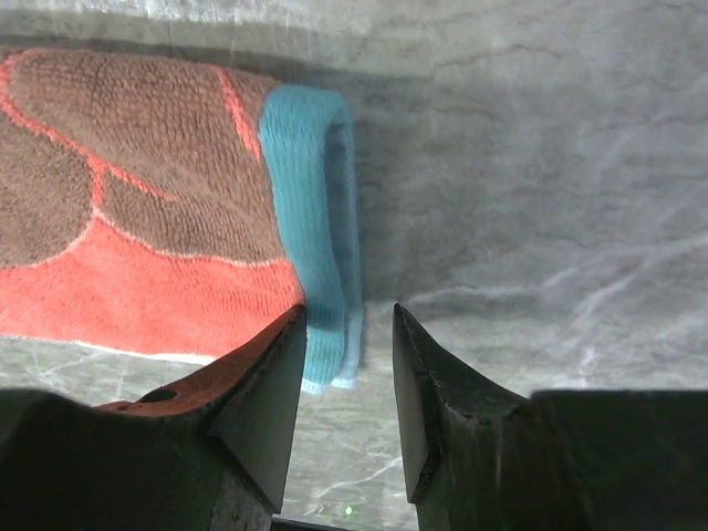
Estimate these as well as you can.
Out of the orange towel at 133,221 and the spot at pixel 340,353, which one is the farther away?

the spot at pixel 340,353

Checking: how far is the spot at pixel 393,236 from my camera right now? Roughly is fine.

13 centimetres

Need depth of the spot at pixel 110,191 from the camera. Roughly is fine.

12 centimetres

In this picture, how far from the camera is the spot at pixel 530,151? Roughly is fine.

10 centimetres

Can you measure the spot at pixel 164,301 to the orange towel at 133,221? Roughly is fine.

4 centimetres

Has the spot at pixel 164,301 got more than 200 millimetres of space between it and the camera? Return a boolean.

false

